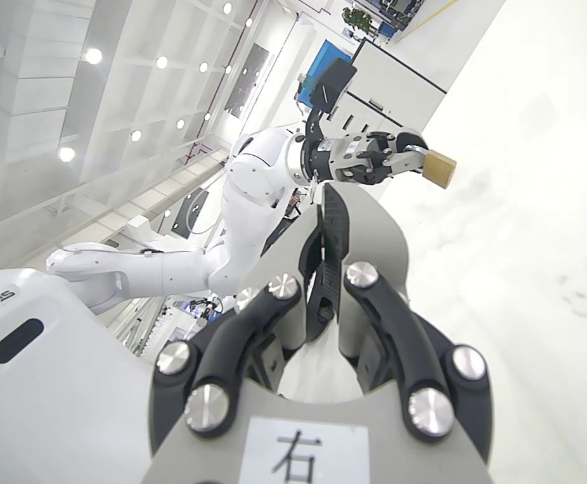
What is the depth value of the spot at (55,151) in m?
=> 3.84 m
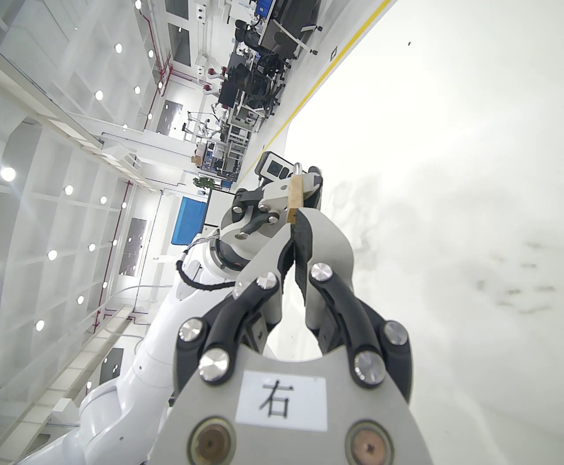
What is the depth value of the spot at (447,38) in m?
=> 0.20 m
